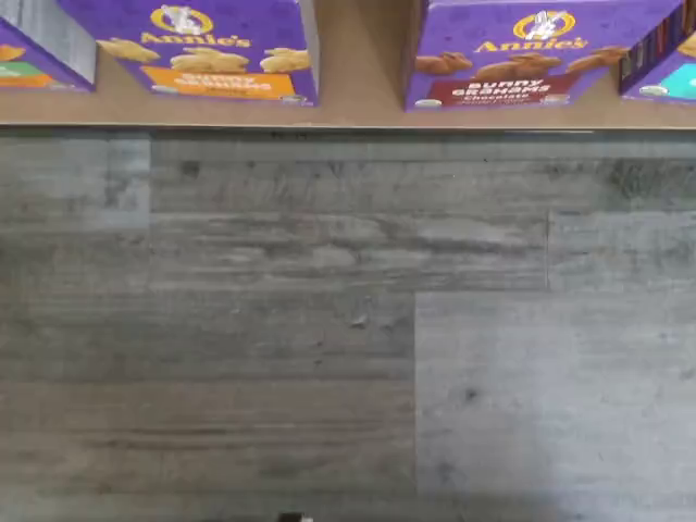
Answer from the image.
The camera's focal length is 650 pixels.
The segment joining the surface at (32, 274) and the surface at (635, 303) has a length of 0.56 metres.
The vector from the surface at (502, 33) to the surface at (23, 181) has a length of 0.46 metres.
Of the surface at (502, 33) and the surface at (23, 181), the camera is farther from the surface at (23, 181).
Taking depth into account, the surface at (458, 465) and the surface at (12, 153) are 0.51 metres apart.
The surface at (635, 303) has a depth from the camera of 0.61 metres.
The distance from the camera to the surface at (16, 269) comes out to 0.61 metres.
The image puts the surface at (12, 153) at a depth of 0.62 metres.
